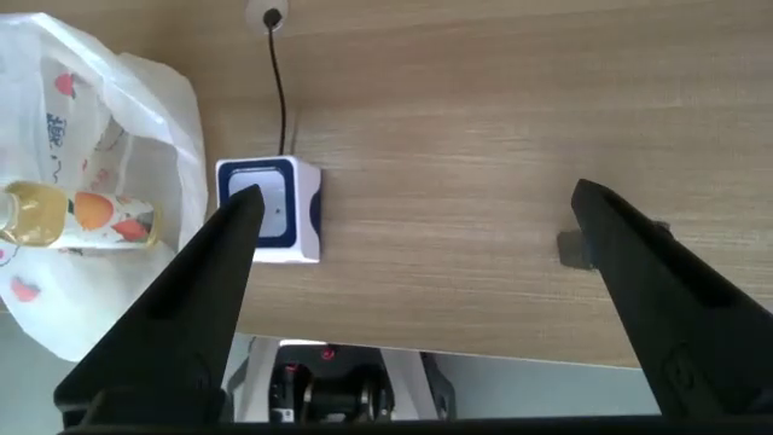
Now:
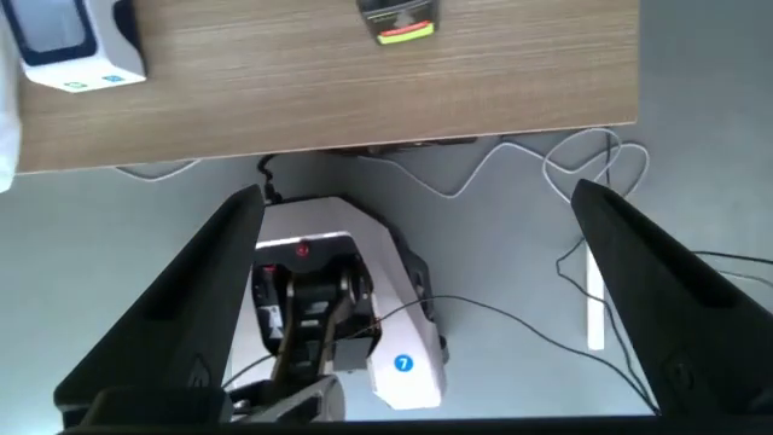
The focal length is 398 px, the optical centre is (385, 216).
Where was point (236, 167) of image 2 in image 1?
hidden
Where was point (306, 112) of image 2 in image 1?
[478, 320]
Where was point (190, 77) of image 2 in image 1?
[363, 267]
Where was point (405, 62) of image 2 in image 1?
[590, 285]
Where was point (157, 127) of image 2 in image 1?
[321, 309]
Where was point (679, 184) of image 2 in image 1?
out of view
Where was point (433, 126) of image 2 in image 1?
[617, 355]
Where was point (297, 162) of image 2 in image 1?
hidden
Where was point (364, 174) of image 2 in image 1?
hidden
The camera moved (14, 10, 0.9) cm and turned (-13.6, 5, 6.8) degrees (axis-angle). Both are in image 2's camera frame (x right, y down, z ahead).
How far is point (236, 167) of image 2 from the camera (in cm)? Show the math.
Same point in image 1: hidden, so can't triangulate
Depth by eye ≈ 111.3 cm
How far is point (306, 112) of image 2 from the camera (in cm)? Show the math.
Same point in image 1: (478, 320)
Lens distortion: small
Corrected for the turn = (478, 320) rotated by (13.6, -5, -6.8) degrees = (445, 213)
Disparity in x = 445 − 306 = 139 px
Pixels from centre = 445 − 385 = 60 px
Depth = (focal length × move right − pixels from centre × move ahead) / disparity = (398 × 14 − 60 × 0.9) / 139 = (5572 − 54) / 139 = 5518 / 139 = 39.7 cm
